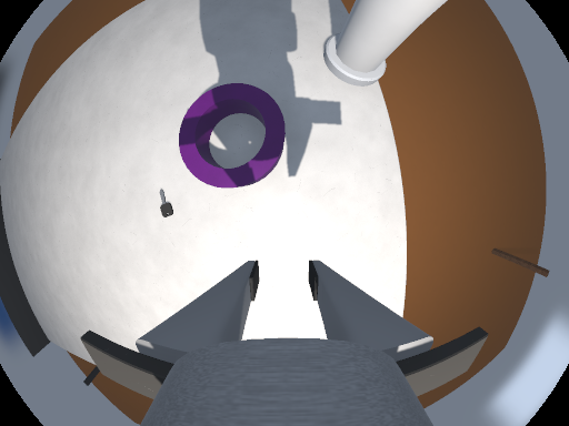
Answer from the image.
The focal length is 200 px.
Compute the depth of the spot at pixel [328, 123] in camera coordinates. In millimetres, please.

234mm.

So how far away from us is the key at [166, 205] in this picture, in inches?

9.5in.

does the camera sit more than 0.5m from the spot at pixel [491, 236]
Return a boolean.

True

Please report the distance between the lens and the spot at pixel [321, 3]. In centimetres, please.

19.8cm.

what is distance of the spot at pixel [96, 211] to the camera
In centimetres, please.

24.1cm.

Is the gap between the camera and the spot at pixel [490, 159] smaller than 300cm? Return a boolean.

True

